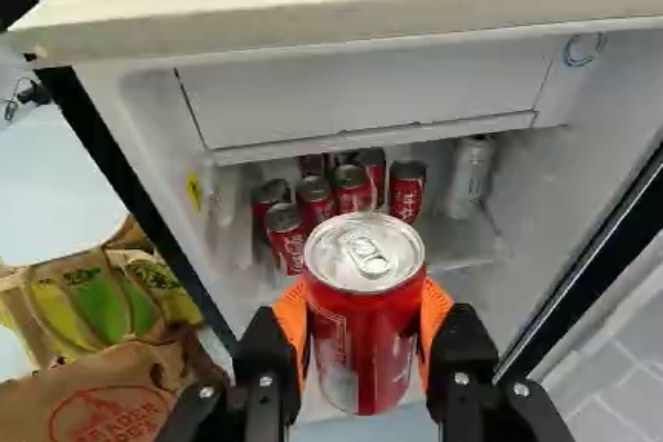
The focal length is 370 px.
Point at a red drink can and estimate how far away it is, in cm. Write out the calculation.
Pixel: (365, 348)
Edge pixels: (309, 314), (419, 314)
Size in the image = 419 - 309 = 110 px
True size ≈ 5.0 cm
Depth = focal length × true size / size in the image = 370 × 5.0 / 110 = 16.8 cm
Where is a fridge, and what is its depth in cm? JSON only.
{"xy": [393, 10], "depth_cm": 20.1}
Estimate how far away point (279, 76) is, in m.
0.251
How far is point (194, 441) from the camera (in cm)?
10.6
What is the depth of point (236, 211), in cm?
44.5
